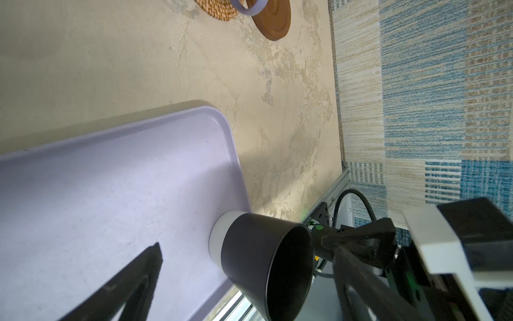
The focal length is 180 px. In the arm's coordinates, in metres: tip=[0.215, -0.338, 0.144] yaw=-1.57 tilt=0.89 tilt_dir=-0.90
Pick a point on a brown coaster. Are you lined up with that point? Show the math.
Brown coaster: pixel (271, 20)
Going straight down, the gripper lands at: (158, 212)
Offset right in the picture ≈ 0.167 m
Offset up in the picture ≈ 0.267 m
Picture right, in the arm's axes = (cos(yaw), sin(yaw)) = (cos(-1.57), sin(-1.57)) = (0.001, -1.000)
Picture up, in the arm's axes = (-sin(yaw), cos(yaw)) = (1.000, 0.001)
Move = offset right · picture right + offset up · picture up = 0.167 · (0.001, -1.000) + 0.267 · (1.000, 0.001) = (0.267, -0.167) m
New position = tip + move = (0.215, -0.338) + (0.267, -0.167) = (0.482, -0.505) m
Distance to move = √(0.267² + (-0.167)²) = 0.315 m
Lined up (within 0.02 m)? 0.315 ≥ 0.02, so no
